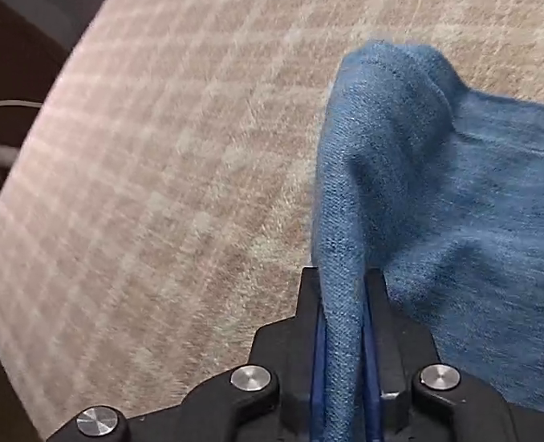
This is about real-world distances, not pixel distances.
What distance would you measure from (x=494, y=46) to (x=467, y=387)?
152 mm

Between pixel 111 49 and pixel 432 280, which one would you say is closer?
pixel 432 280

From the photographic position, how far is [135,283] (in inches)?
10.57

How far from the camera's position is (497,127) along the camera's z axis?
16.0cm

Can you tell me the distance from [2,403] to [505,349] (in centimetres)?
123.7

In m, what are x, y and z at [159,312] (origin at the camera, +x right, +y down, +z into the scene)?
(-0.058, 0.048, 0.248)

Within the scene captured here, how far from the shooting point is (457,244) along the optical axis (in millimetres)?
148

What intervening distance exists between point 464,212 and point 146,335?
0.172m

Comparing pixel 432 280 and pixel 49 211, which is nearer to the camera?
pixel 432 280

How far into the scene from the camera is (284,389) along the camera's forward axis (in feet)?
0.263

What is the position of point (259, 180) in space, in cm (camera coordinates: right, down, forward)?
(-0.6, -1.9, 23.5)

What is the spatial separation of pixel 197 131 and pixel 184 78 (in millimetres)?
55

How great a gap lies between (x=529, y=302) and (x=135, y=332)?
196 mm

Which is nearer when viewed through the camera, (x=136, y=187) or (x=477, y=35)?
(x=477, y=35)

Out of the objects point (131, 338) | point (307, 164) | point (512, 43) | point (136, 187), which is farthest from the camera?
point (136, 187)

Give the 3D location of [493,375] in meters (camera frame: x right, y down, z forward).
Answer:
(0.064, 0.049, 0.134)

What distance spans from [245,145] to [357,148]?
12.2 centimetres

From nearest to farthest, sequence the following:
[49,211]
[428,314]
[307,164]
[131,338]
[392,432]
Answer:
1. [392,432]
2. [428,314]
3. [307,164]
4. [131,338]
5. [49,211]

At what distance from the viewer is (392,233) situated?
0.150 m

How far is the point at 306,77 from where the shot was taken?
0.239 meters

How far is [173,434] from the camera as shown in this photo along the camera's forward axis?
0.227 ft

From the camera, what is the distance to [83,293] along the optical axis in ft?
0.986

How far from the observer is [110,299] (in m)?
0.279
